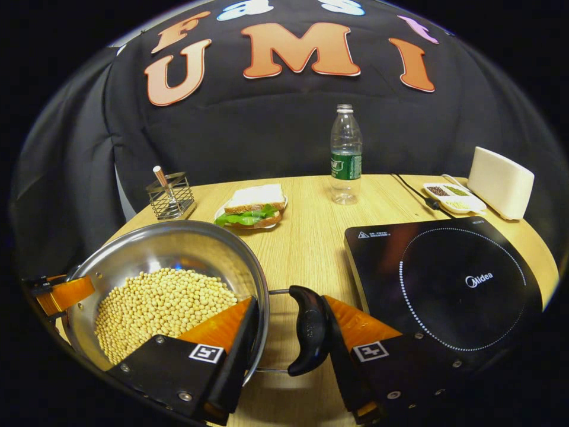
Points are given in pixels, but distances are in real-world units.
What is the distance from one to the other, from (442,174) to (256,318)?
85.4 centimetres

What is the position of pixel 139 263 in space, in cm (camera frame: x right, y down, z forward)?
(-21.6, 8.3, 21.0)

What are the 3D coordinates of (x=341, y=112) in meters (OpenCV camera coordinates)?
(0.110, -0.221, 0.305)

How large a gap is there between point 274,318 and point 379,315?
117 mm

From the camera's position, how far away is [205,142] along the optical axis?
1.784 feet

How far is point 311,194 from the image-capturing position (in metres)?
0.463

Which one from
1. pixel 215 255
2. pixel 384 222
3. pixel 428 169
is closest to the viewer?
pixel 215 255

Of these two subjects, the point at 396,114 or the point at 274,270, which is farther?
the point at 396,114

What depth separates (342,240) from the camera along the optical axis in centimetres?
29.1

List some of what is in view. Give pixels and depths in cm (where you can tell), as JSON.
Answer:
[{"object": "black glass induction cooktop", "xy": [442, 284]}, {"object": "shiny steel pot", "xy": [166, 260], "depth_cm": 22.6}]

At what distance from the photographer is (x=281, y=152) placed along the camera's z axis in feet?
1.857

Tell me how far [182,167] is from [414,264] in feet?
2.301

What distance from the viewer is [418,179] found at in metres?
0.499

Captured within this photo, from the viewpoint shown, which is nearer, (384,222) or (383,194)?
(384,222)

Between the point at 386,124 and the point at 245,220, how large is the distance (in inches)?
21.69

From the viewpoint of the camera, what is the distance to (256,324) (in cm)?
11.0

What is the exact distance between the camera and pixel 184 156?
1.845ft

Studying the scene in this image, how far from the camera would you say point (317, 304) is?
11.4cm
